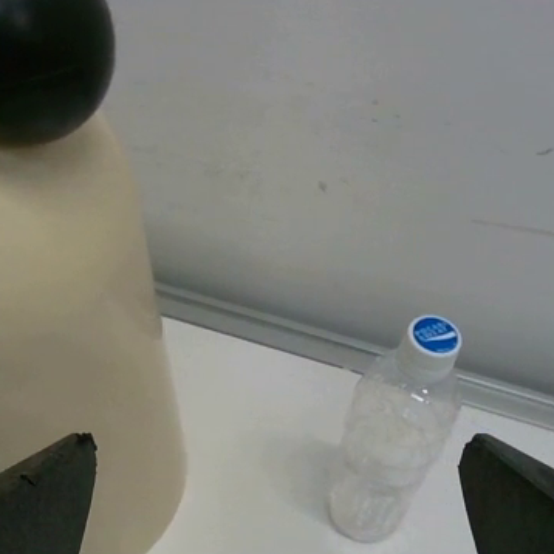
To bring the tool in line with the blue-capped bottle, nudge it right.
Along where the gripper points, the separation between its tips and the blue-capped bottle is five inches.
